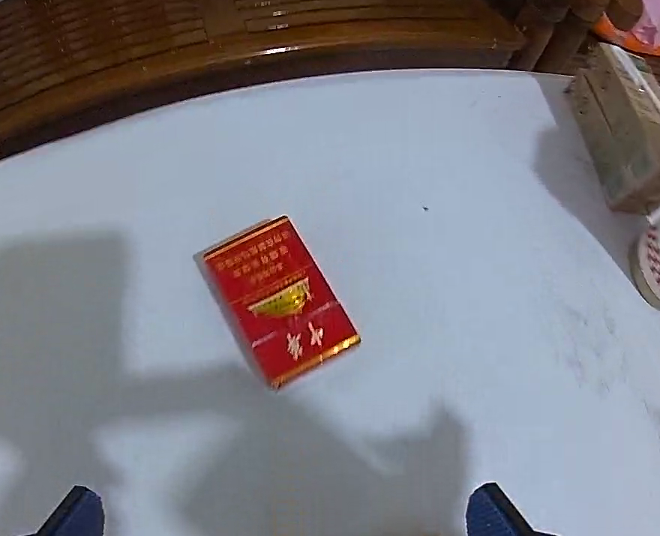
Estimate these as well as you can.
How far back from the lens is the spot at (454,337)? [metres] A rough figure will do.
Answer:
Roughly 0.28 m.
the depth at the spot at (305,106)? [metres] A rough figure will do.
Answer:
The spot at (305,106) sits about 0.34 m away.
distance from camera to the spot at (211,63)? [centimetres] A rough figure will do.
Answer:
Its depth is about 62 cm.
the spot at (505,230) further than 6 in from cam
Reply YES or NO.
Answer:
YES
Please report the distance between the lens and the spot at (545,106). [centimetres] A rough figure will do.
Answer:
Maybe 37 cm.
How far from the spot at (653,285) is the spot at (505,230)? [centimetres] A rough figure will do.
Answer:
Looks like 13 cm.
